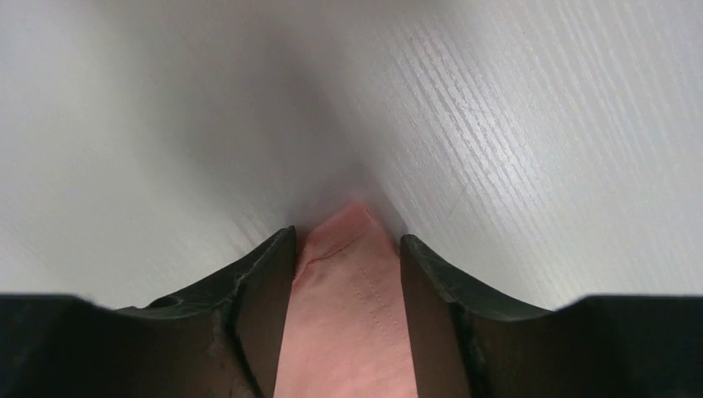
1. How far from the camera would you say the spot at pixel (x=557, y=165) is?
14.3 centimetres
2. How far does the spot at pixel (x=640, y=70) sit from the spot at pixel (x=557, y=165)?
4.4 centimetres
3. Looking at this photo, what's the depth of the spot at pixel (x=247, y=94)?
13.4 centimetres
